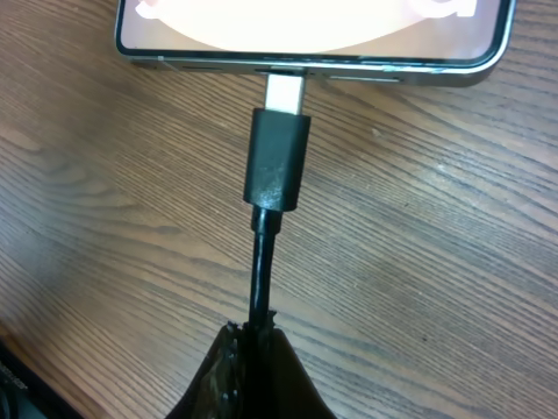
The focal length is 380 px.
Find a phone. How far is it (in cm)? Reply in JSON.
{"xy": [431, 42], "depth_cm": 6.1}
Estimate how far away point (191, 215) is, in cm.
31.7
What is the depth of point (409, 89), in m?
0.26
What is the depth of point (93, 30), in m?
0.36
